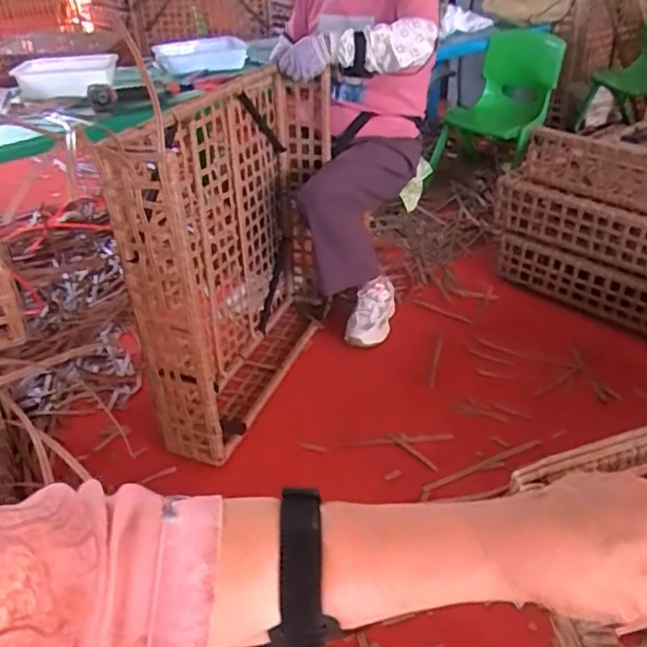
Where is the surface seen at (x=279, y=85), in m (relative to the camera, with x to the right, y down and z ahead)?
(-0.105, -0.575, 1.474)

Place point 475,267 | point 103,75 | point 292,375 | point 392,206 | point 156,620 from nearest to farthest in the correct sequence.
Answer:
point 156,620, point 292,375, point 103,75, point 475,267, point 392,206

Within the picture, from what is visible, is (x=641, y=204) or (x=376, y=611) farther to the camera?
(x=641, y=204)

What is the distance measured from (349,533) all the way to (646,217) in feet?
4.54

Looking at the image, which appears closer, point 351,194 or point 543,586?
point 543,586

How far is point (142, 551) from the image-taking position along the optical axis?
0.972 feet

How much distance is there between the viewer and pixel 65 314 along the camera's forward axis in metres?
1.59

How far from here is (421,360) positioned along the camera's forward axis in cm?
151.2

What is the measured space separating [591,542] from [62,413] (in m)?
1.25

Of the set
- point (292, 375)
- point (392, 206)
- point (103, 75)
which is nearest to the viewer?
point (292, 375)

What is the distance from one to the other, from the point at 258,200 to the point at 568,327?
91.5 cm

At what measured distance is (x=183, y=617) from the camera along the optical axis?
291mm

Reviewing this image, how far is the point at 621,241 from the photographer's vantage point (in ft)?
4.85

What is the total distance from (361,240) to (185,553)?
1.45 m

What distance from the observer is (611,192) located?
152.0cm

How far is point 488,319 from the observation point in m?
1.69

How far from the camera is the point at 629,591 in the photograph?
0.29 metres

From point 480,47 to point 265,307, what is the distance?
163.3 centimetres

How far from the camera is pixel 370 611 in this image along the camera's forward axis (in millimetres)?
302

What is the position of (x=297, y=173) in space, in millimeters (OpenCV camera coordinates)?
(-66, -382, 1547)

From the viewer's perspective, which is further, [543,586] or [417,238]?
[417,238]

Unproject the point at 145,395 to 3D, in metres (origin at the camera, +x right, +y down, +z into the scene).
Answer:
(-0.416, 0.169, 1.421)

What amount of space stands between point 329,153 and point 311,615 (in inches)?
53.34
